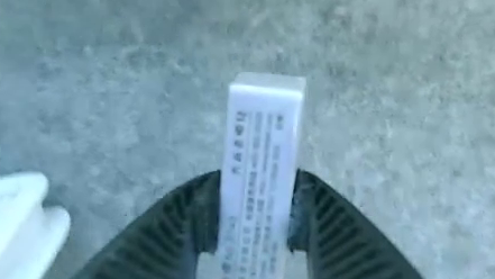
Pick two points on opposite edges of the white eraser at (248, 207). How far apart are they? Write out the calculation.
Actual size: about 1.6 cm
Edge pixels: (220, 205), (290, 212)
Apparent size = sqrt((290 - 220)^2 + (212 - 205)^2) = 70 px
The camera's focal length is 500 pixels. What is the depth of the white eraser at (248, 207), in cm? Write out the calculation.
Depth = focal length * actual size / apparent size = 500 * 1.6 / 70 = 11.4 cm
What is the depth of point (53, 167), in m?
0.208
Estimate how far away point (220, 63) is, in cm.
19.6
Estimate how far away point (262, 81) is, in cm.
11.3
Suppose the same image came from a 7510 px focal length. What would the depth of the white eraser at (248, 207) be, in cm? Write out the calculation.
Depth = focal length * actual size / apparent size = 7510 * 1.6 / 70 = 171.7 cm
